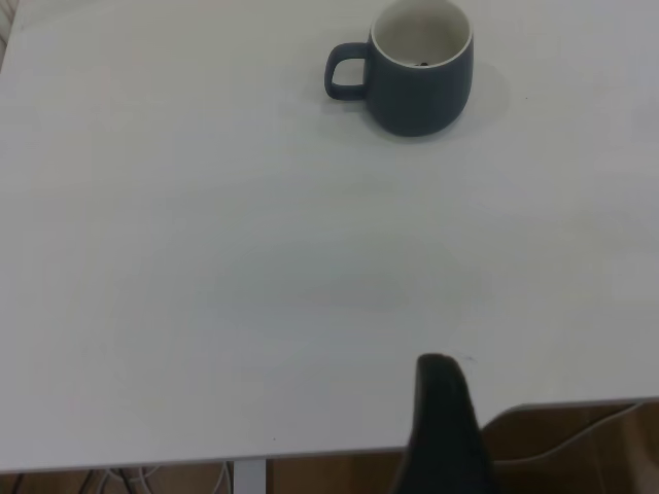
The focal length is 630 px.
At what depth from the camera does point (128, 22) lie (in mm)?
651

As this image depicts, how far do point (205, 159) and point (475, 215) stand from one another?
24.3cm

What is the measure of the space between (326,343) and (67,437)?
200mm

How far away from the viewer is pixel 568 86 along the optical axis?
1.905ft

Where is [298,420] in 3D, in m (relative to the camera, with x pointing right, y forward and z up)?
(-0.028, 0.460, -0.121)

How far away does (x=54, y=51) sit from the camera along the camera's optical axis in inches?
25.15

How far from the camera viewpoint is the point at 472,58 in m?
0.513

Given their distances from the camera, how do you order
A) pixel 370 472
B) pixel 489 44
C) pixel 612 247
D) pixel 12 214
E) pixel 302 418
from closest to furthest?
pixel 302 418
pixel 612 247
pixel 12 214
pixel 489 44
pixel 370 472

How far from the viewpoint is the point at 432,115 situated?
53.1cm

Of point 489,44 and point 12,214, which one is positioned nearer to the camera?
point 12,214

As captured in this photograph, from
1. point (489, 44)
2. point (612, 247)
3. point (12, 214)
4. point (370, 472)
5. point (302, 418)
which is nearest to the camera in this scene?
point (302, 418)

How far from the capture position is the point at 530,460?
115.5cm

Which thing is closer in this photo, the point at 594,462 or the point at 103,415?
the point at 103,415

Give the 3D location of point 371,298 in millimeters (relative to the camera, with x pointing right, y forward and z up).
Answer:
(27, 498, -35)

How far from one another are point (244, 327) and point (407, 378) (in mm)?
132

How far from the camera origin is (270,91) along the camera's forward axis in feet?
1.967

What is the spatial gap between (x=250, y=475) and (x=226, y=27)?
81.8 cm

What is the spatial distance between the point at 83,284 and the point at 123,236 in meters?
0.051

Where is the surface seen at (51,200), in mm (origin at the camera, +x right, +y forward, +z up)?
(-249, 558, 48)

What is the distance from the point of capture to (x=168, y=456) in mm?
454

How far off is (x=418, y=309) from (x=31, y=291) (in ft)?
1.029

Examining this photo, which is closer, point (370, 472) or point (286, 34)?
point (286, 34)

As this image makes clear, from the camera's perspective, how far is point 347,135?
0.571 m
